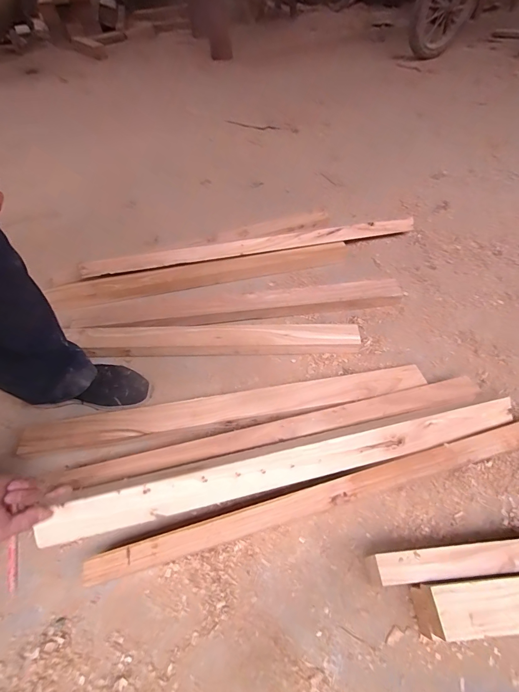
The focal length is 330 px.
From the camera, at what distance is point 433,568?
0.483 metres

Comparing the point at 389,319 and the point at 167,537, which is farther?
the point at 389,319

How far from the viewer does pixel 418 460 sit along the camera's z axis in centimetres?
58.0

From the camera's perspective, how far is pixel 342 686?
46.2 centimetres

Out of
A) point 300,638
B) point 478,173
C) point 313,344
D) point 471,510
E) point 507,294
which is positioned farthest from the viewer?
point 478,173

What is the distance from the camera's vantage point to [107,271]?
0.896 metres

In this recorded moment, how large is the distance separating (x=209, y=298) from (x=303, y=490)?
1.730 feet

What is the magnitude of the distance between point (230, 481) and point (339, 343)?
15.53 inches

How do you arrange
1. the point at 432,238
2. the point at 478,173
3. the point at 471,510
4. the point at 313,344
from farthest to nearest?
the point at 478,173, the point at 432,238, the point at 313,344, the point at 471,510

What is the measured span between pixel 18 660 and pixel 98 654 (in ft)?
0.393

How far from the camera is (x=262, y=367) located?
78.6 centimetres

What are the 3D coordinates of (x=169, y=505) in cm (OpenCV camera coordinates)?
(-14.3, 25.4, 53.0)

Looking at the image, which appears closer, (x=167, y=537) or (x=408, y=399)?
(x=167, y=537)

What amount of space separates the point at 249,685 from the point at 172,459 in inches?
13.26

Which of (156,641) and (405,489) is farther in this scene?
(405,489)

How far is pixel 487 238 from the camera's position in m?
1.008

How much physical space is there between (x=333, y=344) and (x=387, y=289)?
0.221m

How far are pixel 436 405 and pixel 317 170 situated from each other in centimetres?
108.6

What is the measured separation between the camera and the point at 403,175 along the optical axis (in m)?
1.379

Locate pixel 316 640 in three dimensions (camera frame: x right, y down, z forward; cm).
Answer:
(8.4, 43.8, 49.4)

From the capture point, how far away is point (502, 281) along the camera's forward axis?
902mm

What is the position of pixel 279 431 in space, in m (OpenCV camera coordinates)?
(0.038, 0.160, 0.624)

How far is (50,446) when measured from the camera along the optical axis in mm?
653
